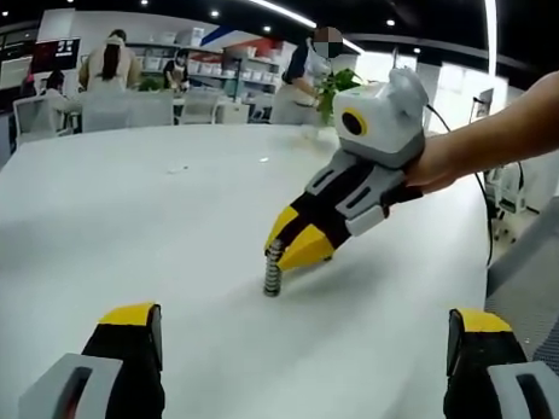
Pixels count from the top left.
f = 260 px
<question>The spring located at x=273, y=268 closer than the surface at x=192, y=34?
1: No
2: Yes</question>
<answer>2</answer>
<question>Next, the distance between the surface at x=192, y=34 and the spring located at x=273, y=268.
1: 5.5 m
2: 3.3 m</question>
<answer>1</answer>
<question>Determine whether the surface at x=92, y=188 is positioned farther from the camera than the surface at x=233, y=13.
1: No
2: Yes</question>
<answer>1</answer>
<question>Distance of the surface at x=292, y=5 from camera < 2 m?
1: No
2: Yes</question>
<answer>1</answer>
<question>How far off is the surface at x=505, y=83 from whoever took this picture?
1: 3.0 m
2: 5.2 m</question>
<answer>1</answer>
<question>does the surface at x=452, y=89 sit further than 2 m away from the lens
1: Yes
2: No</question>
<answer>1</answer>
<question>Distance between the surface at x=213, y=41 and the surface at x=233, y=13 please
1: 1.5 m
2: 0.7 m
3: 1.0 m
4: 2.1 m</question>
<answer>2</answer>
<question>The surface at x=505, y=83 to the surface at x=452, y=89, how far?
1: 0.6 m
2: 2.6 m
3: 1.2 m</question>
<answer>3</answer>
